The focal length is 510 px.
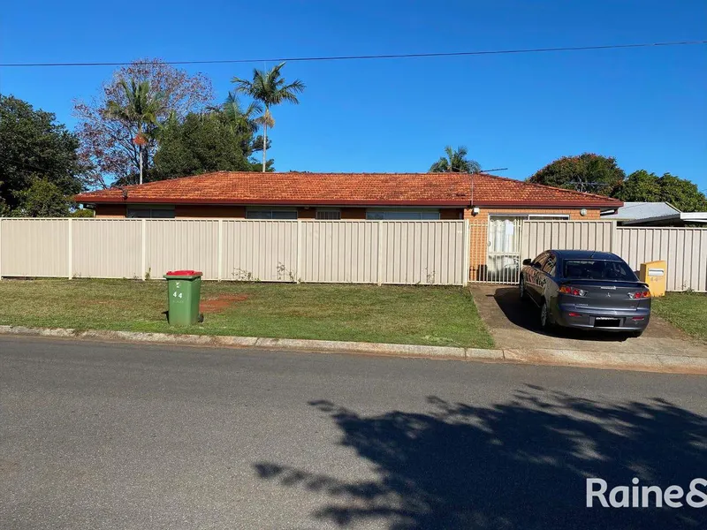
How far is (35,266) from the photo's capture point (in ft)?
50.7

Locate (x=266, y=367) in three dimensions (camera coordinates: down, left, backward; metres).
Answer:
(1.35, 1.14, -6.66)

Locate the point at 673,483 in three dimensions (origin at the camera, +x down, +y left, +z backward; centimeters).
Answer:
(152, -223, -355)

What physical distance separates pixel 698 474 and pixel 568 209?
1534 centimetres

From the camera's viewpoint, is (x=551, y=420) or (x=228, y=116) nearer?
(x=551, y=420)

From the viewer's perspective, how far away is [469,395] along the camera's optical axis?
5.57 metres

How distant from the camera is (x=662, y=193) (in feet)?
137

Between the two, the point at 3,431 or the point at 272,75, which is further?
the point at 272,75

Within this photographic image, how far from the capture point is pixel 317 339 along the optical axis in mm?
8219

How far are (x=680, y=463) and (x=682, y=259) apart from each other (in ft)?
38.5

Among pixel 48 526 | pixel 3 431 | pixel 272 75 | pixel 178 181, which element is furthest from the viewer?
pixel 272 75

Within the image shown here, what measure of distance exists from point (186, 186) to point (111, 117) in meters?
21.1

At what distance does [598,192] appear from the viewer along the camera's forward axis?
164 feet

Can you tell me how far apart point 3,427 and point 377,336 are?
17.6ft

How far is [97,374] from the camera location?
6141mm

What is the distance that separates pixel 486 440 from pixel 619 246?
11665 mm

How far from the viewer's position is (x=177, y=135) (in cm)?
3334

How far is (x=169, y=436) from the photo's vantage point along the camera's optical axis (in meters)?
4.23

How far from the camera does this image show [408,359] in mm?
7402

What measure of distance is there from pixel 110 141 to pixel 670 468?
4048 cm

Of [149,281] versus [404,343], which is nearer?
[404,343]

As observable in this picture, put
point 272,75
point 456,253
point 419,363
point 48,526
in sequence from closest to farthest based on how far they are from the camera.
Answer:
point 48,526
point 419,363
point 456,253
point 272,75

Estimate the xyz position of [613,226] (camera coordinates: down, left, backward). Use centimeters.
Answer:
(-103, -699, -1366)
